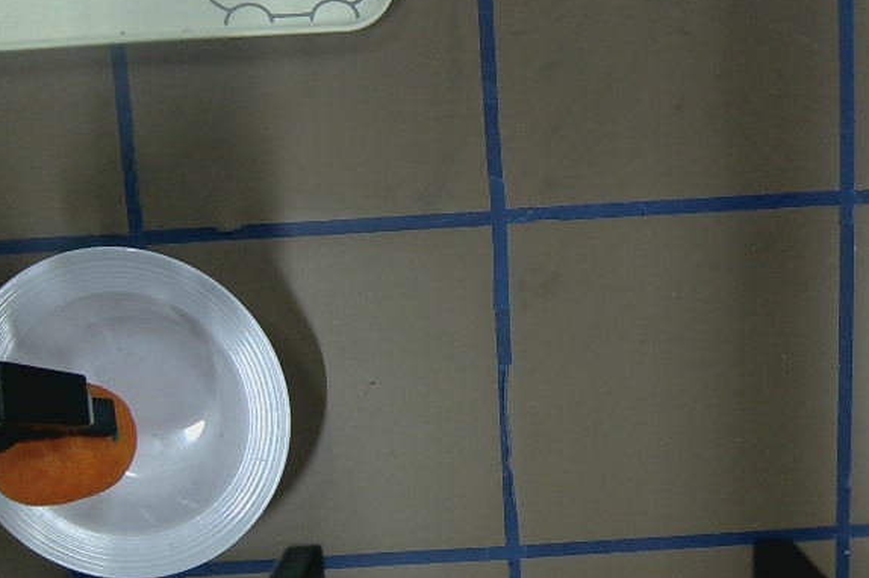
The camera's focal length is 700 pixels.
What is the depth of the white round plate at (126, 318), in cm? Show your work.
True size: about 22.1 cm
Edges: (141, 251), (141, 577)
Size in the image = 577 - 251 = 326 px
Depth = focal length * true size / size in the image = 700 * 22.1 / 326 = 47.5 cm
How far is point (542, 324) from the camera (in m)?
0.492
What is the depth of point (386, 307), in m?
0.489
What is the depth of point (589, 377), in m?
0.497
